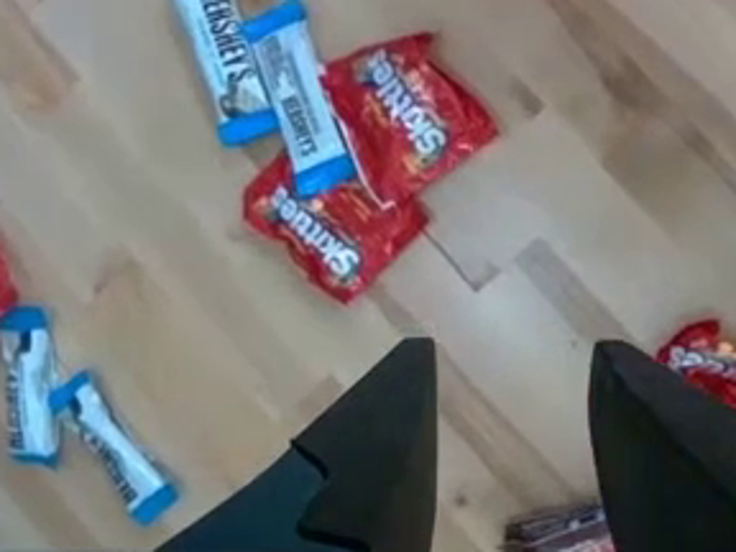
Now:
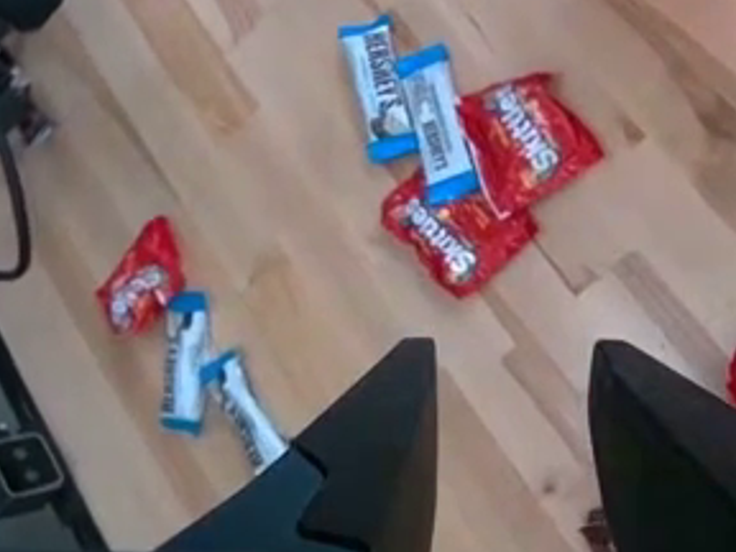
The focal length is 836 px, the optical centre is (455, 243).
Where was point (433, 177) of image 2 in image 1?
[300, 163]
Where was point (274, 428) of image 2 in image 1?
[145, 458]
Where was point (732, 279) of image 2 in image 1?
[648, 267]
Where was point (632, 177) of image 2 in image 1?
[532, 155]
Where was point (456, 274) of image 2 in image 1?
[338, 276]
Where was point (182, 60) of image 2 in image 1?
out of view
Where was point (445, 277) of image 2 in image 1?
[326, 279]
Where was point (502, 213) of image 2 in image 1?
[384, 203]
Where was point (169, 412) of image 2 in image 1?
[18, 448]
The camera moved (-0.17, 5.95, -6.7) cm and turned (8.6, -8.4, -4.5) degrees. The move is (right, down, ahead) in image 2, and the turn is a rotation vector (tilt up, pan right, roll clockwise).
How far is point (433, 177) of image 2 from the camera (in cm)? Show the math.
Match in image 1: (300, 163)
Lens distortion: small
Without the rotation = (300, 163) rotated by (-8.6, 8.4, 4.5) degrees = (426, 282)
Disparity in y = 282 - 177 = 105 px
Pixels from centre = 282 - 243 = 39 px
Depth = (focal length * move down - pixels from centre * move ahead) / disparity = (836 * 5.95 - 39 * (-6.7)) / 105 = (4974.2 - (-261.3)) / 105 = 5235.5 / 105 = 49.9 cm
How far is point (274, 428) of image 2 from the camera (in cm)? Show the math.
Match in image 1: (145, 458)
Lens distortion: small
Without the rotation = (145, 458) rotated by (-8.6, 8.4, 4.5) degrees = (246, 564)
Disparity in y = 564 - 428 = 136 px
Pixels from centre = 564 - 243 = 321 px
Depth = (focal length * move down - pixels from centre * move ahead) / disparity = (836 * 5.95 - 321 * (-6.7)) / 136 = (4974.2 - (-2150.7)) / 136 = 7124.9 / 136 = 52.4 cm
